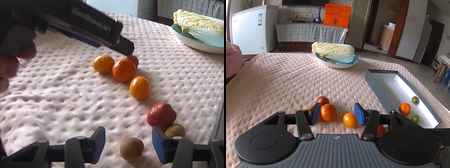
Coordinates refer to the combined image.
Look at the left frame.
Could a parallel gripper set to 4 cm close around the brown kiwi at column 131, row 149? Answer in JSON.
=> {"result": true}
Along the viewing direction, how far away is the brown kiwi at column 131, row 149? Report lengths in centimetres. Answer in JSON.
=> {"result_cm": 16.7}
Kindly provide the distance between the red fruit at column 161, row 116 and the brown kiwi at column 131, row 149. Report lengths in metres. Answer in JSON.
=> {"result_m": 0.055}
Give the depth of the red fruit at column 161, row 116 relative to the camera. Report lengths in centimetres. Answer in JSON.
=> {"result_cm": 19.9}
